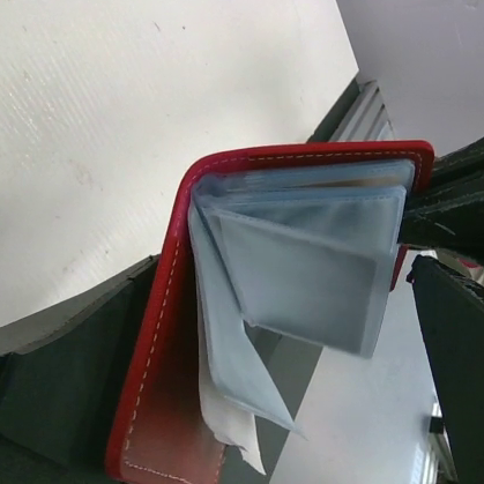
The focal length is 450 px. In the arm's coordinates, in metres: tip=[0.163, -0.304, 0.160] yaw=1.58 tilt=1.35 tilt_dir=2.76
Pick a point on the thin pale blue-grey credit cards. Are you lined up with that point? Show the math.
Thin pale blue-grey credit cards: pixel (313, 263)
Going straight down, the gripper lands at: (31, 284)
Error right in the picture ≈ -0.004 m
Error up in the picture ≈ 0.000 m
Picture right, in the arm's axes = (cos(yaw), sin(yaw)) = (cos(1.58), sin(1.58)) = (-0.009, 1.000)
Picture up, in the arm's axes = (-sin(yaw), cos(yaw)) = (-1.000, -0.009)
Move = error right × picture right + error up × picture up = -0.004 × (-0.009, 1.000) + 0.000 × (-1.000, -0.009) = (0.000, -0.004) m
Goal = tip + move = (0.163, -0.304) + (0.000, -0.004) = (0.163, -0.308) m
Length of the move = √(0.000² + (-0.004)²) = 0.004 m
Lined up (within 0.02 m)? 0.004 < 0.02, so yes
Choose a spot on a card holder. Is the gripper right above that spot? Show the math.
Card holder: pixel (157, 369)
Going straight down, the gripper lands at: (31, 284)
Error right in the picture ≈ -0.041 m, after correcting for the viewing angle (in raw pixels, the point is right of the landing spot)
Error up in the picture ≈ -0.030 m
Picture right, in the arm's axes = (cos(yaw), sin(yaw)) = (cos(1.58), sin(1.58)) = (-0.009, 1.000)
Picture up, in the arm's axes = (-sin(yaw), cos(yaw)) = (-1.000, -0.009)
Move = error right × picture right + error up × picture up = -0.041 × (-0.009, 1.000) + (-0.030) × (-1.000, -0.009) = (0.030, -0.041) m
Goal = tip + move = (0.163, -0.304) + (0.030, -0.041) = (0.193, -0.345) m
Length of the move = √(0.030² + (-0.041)²) = 0.051 m
Lined up (within 0.02 m)? 0.051 ≥ 0.02, so no
